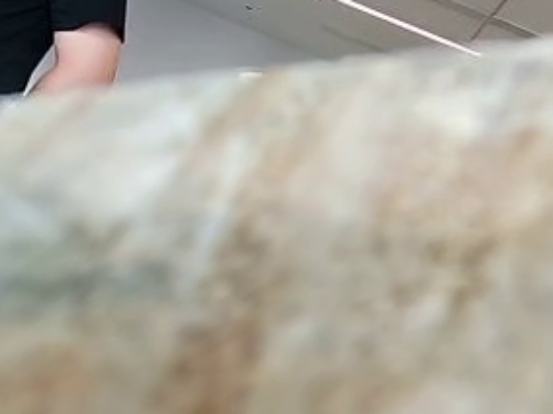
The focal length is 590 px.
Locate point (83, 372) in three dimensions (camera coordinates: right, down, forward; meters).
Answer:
(-0.018, 0.016, 0.055)

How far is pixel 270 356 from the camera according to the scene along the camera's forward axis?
0.193 ft

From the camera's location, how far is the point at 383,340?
5.8cm

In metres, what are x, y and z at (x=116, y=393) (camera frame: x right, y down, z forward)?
(-0.015, 0.017, 0.054)

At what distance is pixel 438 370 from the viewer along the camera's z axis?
58 mm

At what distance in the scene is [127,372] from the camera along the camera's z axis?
5.5 cm

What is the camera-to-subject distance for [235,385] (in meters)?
0.06

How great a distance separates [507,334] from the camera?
0.06 metres

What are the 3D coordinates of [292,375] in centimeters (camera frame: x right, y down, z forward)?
(0.2, 1.7, 5.8)

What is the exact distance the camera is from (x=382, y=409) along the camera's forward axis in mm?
56

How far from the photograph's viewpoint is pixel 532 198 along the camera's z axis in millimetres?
62

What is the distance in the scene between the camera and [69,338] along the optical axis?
0.06m
